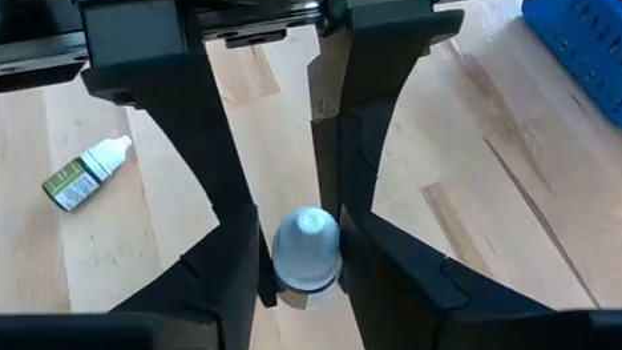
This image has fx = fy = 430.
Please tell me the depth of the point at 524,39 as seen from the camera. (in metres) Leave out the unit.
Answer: 0.258
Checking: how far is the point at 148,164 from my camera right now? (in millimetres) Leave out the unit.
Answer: 226
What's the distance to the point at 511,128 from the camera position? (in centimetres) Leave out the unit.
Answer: 23.5
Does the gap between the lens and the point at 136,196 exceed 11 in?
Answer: No.
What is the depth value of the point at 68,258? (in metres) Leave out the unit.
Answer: 0.205
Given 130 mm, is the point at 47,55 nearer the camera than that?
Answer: Yes.
